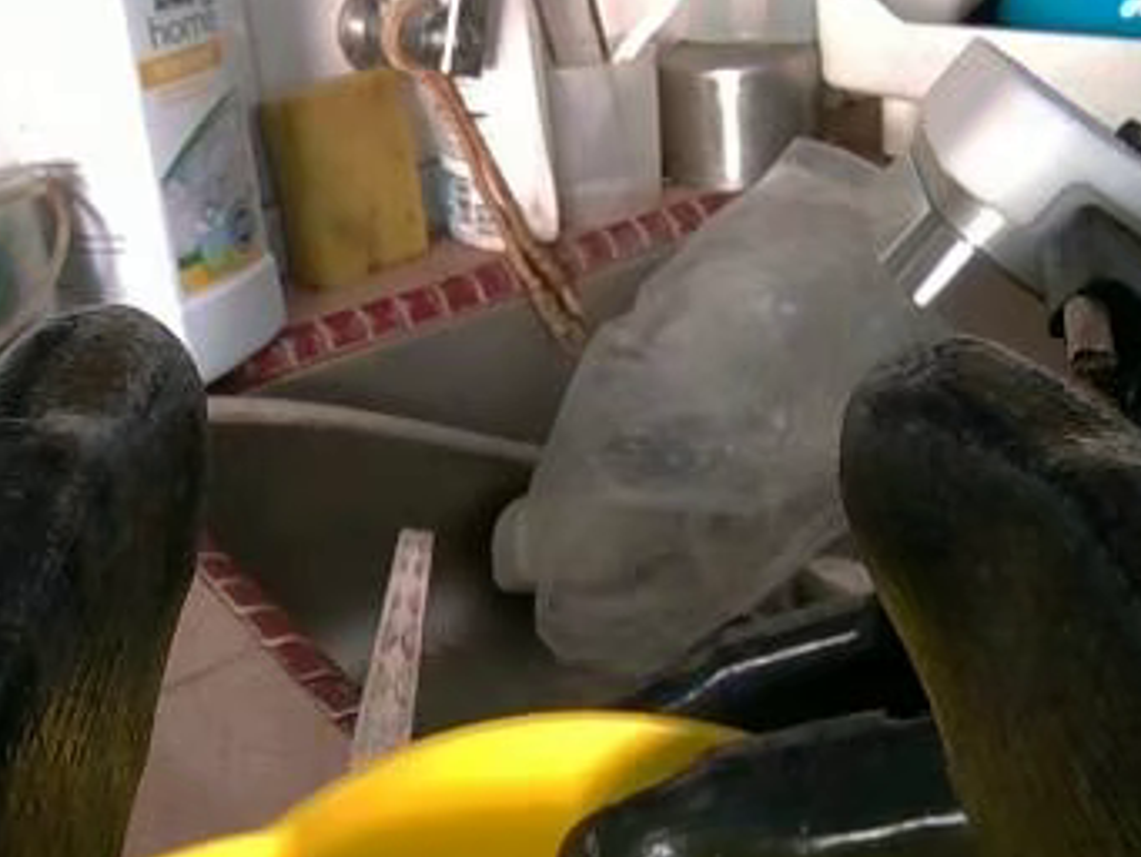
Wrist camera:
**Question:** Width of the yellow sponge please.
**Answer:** 66 mm.

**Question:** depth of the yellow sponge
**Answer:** 607 mm.

